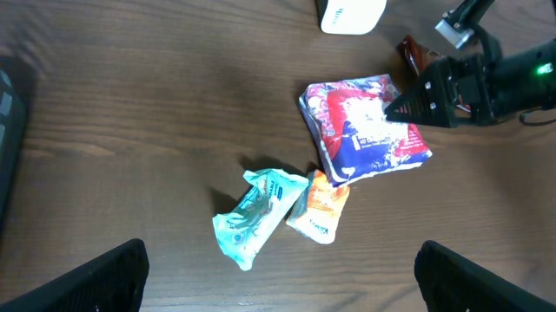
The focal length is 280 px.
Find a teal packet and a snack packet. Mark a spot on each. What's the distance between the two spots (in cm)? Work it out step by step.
Teal packet: pixel (244, 226), depth ≈ 29.5 cm
Snack packet: pixel (314, 219), depth ≈ 31.7 cm
Gap in the image plane ≈ 7.5 cm
Depth gap = 31.7 − 29.5 = 2.2 cm
Distance = √(gap in the image plane² + depth gap²) = √(7.5² + 2.2²) = 7.8 cm
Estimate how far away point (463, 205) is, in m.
0.401
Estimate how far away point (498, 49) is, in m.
0.292
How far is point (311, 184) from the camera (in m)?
0.334
